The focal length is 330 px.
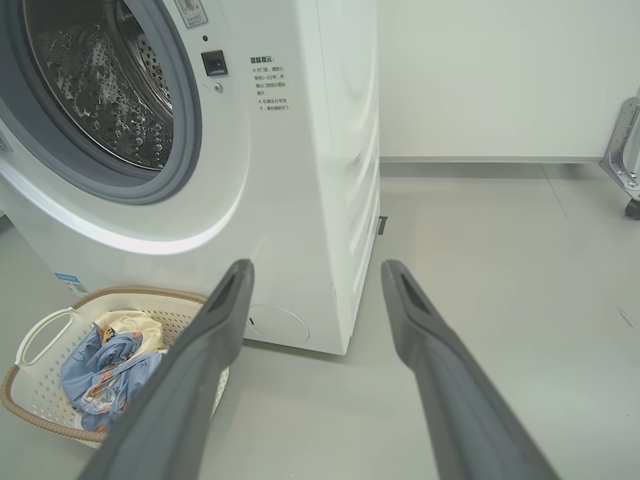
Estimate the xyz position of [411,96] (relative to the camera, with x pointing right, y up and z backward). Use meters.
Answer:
(0.233, 0.370, -0.881)

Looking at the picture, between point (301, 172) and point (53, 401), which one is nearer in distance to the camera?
point (301, 172)

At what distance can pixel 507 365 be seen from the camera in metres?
0.518

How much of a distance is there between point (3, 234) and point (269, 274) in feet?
4.053

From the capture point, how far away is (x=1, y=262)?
0.939 meters

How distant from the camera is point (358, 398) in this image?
1.636 ft

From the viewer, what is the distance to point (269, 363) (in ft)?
1.851

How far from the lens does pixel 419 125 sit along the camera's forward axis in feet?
3.013

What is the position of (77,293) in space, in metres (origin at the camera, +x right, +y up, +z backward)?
(-0.497, -0.109, -0.632)

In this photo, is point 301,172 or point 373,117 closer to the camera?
point 301,172

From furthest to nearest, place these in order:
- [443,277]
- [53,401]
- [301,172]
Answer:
[443,277] > [53,401] > [301,172]

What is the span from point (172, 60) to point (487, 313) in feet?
2.035

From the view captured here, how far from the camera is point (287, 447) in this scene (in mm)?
448

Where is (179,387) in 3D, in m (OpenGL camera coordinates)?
(-0.029, -0.030, -0.063)

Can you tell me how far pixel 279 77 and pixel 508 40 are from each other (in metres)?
0.724

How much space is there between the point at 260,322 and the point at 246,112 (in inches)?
13.08

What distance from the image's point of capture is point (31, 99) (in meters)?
0.441

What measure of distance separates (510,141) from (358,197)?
584 millimetres

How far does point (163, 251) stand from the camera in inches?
18.93

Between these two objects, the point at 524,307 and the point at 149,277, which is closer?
the point at 149,277

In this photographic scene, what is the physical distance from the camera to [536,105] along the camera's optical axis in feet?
2.732

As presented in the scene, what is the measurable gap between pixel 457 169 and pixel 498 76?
303 mm

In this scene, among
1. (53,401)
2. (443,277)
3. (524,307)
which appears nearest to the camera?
(53,401)
